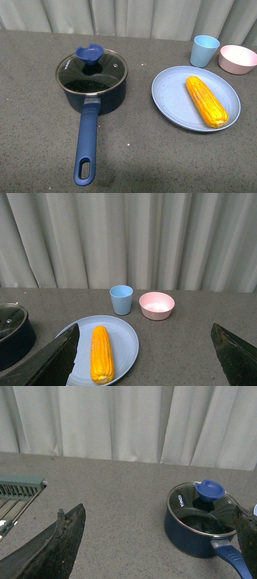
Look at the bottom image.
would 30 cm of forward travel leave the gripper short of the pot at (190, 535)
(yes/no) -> no
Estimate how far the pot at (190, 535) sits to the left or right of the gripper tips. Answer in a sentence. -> Centering the tool tip on the pot at (190, 535) calls for a sideways translation of 8.8 cm right.
